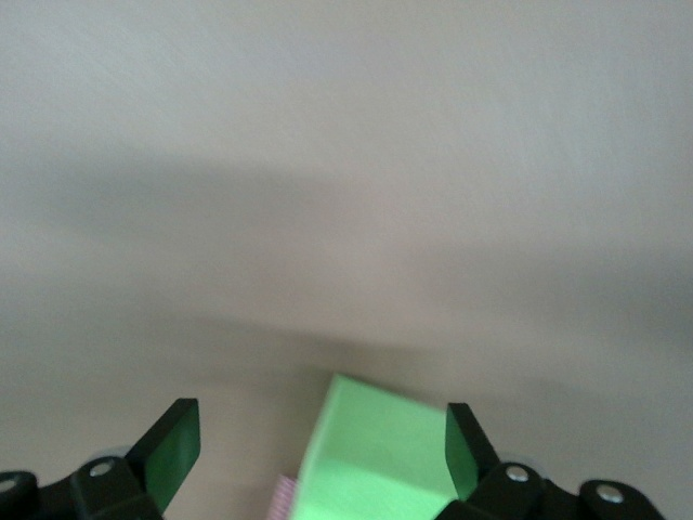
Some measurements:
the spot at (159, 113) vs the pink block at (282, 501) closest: The spot at (159, 113).
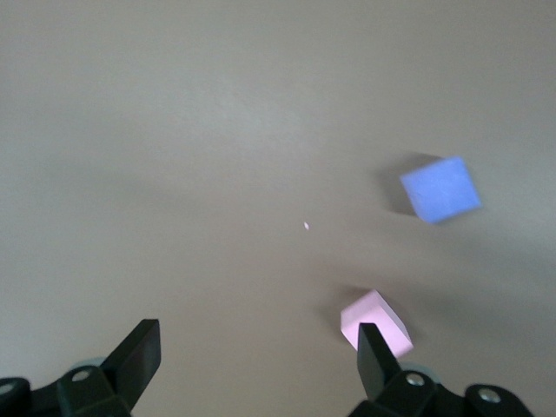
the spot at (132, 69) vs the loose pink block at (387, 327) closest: The loose pink block at (387, 327).
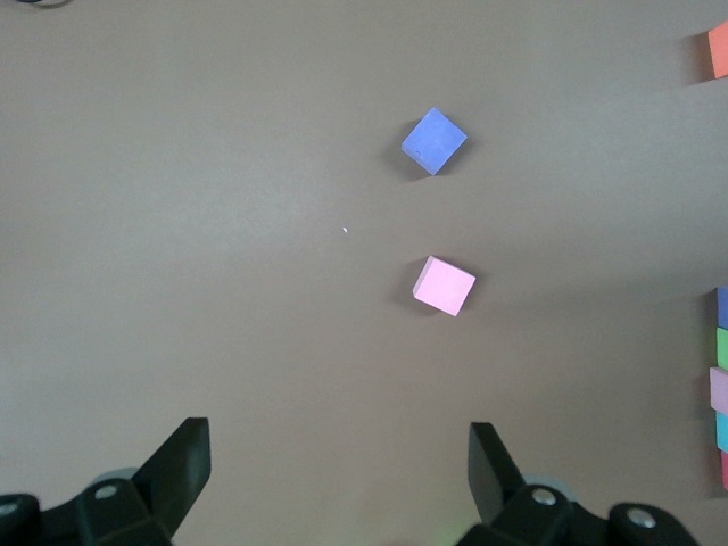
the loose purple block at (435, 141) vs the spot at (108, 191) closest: The loose purple block at (435, 141).
